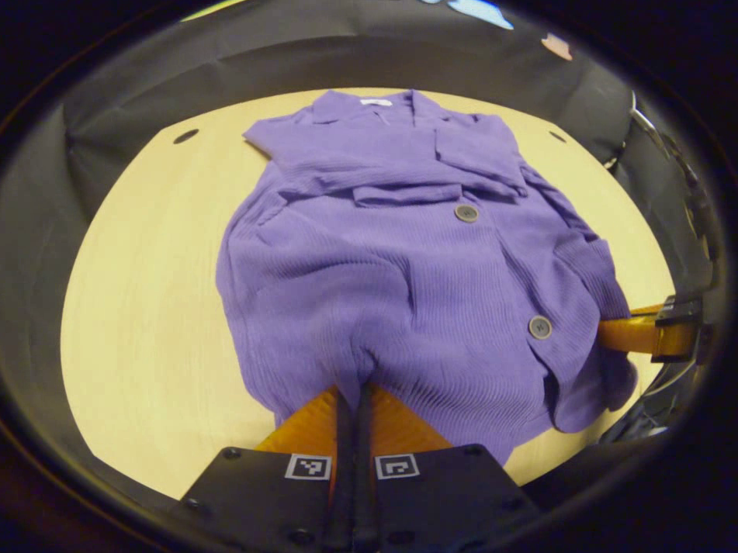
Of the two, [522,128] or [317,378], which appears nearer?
[317,378]

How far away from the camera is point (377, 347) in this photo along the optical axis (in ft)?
0.471

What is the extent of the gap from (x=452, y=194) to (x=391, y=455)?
8.75 inches

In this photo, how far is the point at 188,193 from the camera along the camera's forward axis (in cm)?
23.8

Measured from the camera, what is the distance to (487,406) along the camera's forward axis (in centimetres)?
12.4

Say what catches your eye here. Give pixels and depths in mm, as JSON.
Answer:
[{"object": "white neck tag", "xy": [375, 101], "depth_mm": 334}, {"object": "garment", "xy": [400, 270], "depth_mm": 171}]

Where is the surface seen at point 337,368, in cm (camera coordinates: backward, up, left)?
(-13.5, -6.1, 1.8)

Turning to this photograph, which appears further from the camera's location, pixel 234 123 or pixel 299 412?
pixel 234 123

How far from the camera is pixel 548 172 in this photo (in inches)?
11.06

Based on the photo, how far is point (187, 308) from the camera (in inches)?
6.64

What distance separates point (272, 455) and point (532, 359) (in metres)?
0.176

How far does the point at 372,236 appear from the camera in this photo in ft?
0.633

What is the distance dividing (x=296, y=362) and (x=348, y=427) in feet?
0.213

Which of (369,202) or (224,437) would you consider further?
(369,202)

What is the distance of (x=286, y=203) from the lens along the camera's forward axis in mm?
211

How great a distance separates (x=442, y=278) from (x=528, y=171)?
0.232 meters

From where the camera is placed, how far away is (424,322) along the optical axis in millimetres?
162

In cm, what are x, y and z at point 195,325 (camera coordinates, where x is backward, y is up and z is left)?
(-16.2, -4.5, 14.0)
